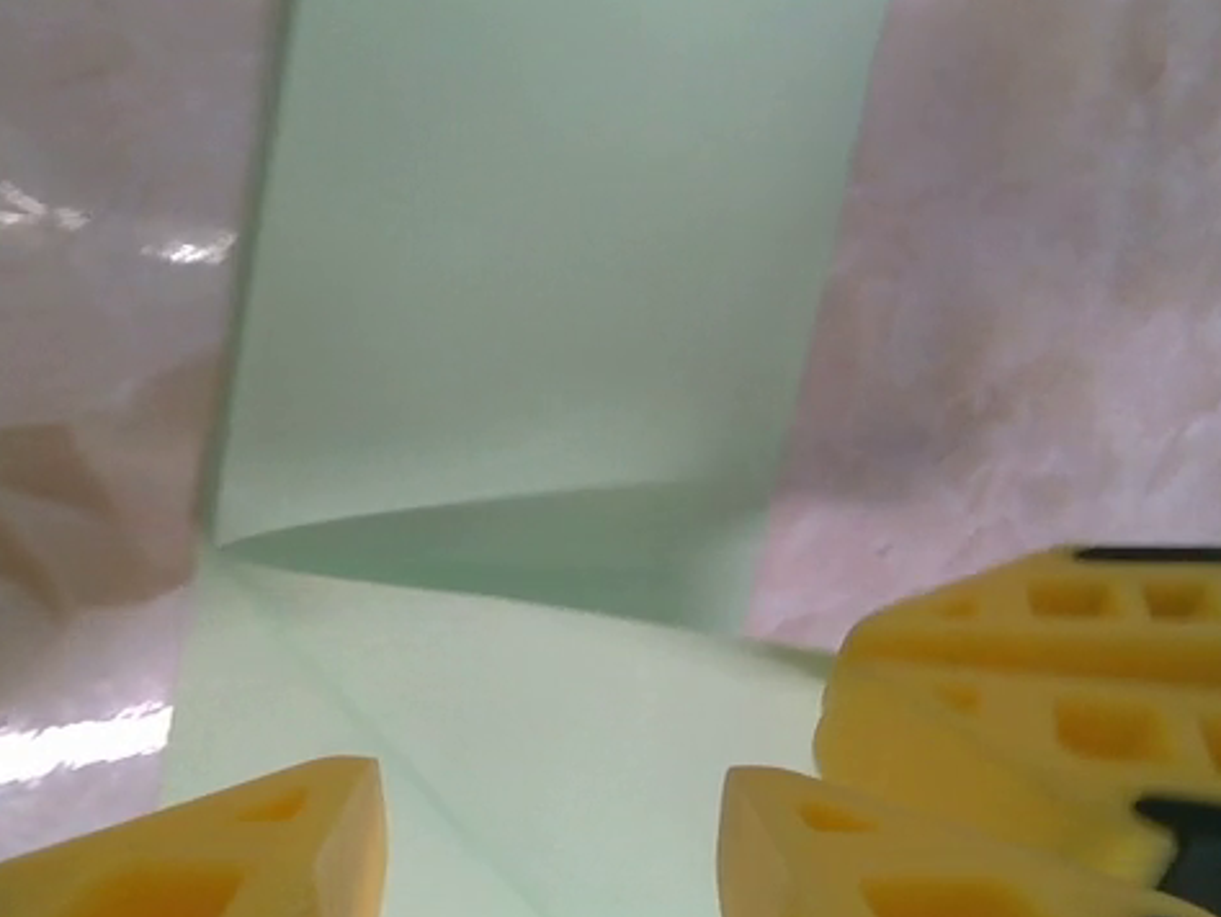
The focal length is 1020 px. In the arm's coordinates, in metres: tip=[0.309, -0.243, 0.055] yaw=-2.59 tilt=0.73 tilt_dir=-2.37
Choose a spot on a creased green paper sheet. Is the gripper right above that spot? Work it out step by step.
Creased green paper sheet: at (583, 32)
Spot straight below the gripper: (330, 640)
Offset right in the image: about 0.039 m
Offset up in the image: about 0.071 m
Image right, in the arm's axes = (cos(yaw), sin(yaw)) = (cos(-2.59), sin(-2.59)) = (-0.852, -0.524)
Image up, in the arm's axes = (-sin(yaw), cos(yaw)) = (0.524, -0.852)
Move = offset right * image right + offset up * image up = 0.039 * (-0.852, -0.524) + 0.071 * (0.524, -0.852) = (0.004, -0.081) m
Goal = tip + move = (0.309, -0.243) + (0.004, -0.081) = (0.313, -0.324) m
Distance to move = sqrt(0.004^2 + (-0.081)^2) = 0.081 m
Lined up (within 0.02 m)? 0.081 >= 0.02, so no
